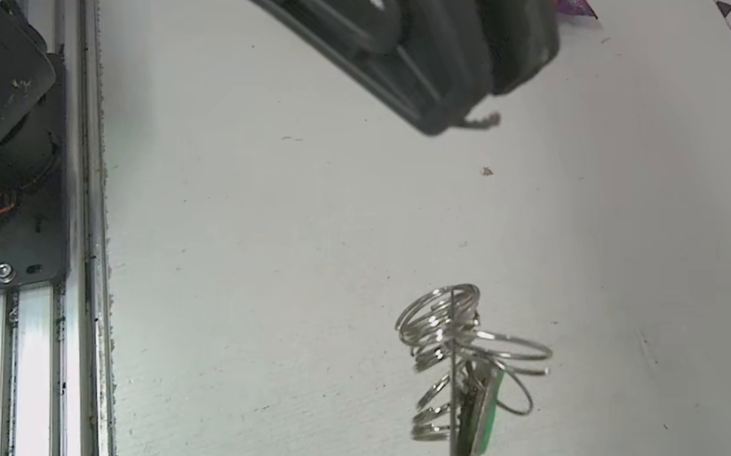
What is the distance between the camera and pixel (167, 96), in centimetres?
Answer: Roughly 53.8 centimetres from the viewpoint.
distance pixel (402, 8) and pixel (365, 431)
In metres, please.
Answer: That's roughly 0.405 metres.
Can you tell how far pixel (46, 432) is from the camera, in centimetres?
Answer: Roughly 42.8 centimetres from the viewpoint.
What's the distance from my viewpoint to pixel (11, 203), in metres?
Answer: Looks like 0.471 metres.
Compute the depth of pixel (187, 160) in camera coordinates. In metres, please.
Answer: Roughly 0.517 metres from the viewpoint.
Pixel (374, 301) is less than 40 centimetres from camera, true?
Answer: No.
